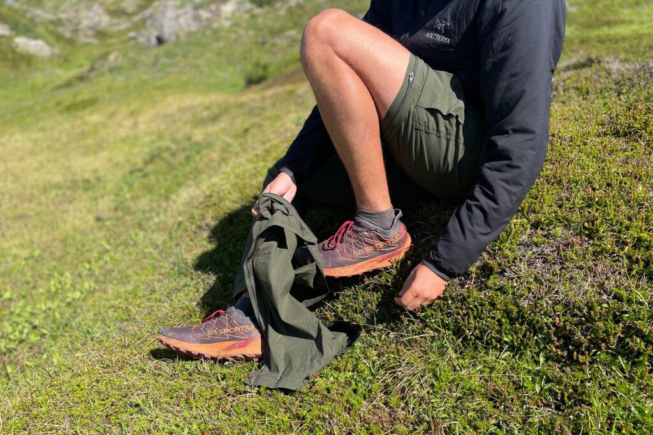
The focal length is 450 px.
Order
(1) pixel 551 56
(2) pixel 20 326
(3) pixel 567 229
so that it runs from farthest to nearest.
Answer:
(2) pixel 20 326
(3) pixel 567 229
(1) pixel 551 56

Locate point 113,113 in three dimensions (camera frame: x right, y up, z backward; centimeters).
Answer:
(-922, 449, -1934)

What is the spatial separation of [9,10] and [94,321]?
7237 cm

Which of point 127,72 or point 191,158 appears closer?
point 191,158

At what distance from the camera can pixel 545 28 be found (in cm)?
255

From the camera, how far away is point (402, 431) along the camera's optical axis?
8.96 feet

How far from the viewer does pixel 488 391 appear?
278 cm

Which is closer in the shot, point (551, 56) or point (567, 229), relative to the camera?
point (551, 56)

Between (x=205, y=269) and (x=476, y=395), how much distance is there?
3248 millimetres

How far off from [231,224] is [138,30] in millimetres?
85595

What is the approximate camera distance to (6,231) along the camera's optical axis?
30.3ft

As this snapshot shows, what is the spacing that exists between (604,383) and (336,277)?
1.84 meters

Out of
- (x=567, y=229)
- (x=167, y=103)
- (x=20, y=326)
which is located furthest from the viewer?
(x=167, y=103)

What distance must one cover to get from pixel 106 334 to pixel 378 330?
2.83 m

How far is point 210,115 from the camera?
15.0m

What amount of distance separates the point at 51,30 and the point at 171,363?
7443cm

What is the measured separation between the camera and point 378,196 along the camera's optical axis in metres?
3.17

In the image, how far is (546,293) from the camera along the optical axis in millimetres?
2963

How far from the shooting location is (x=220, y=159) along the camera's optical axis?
9.18m

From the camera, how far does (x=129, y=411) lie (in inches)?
128

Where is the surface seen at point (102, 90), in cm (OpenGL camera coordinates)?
(-1269, 719, -2534)

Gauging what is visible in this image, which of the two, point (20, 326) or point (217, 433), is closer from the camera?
point (217, 433)

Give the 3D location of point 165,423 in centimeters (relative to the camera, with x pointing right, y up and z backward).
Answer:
(-112, -143, -309)
